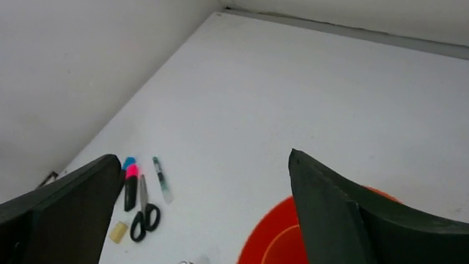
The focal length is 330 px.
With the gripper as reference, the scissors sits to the left.
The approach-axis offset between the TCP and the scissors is 13.9 cm.
